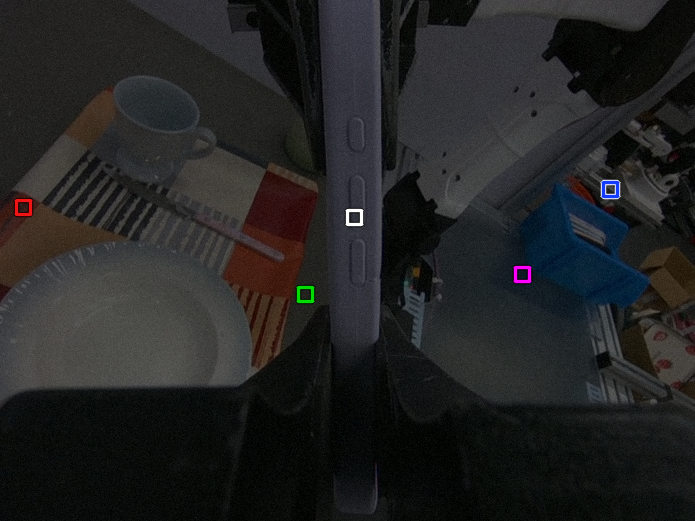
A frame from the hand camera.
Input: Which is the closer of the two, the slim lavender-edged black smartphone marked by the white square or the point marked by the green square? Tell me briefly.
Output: The slim lavender-edged black smartphone marked by the white square is closer.
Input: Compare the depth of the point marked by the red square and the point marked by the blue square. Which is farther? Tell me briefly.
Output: the point marked by the blue square
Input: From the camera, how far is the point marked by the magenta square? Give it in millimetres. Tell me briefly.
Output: About 809 mm from the camera.
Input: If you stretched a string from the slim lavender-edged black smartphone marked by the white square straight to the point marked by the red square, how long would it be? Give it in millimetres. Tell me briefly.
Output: I get 450 mm.
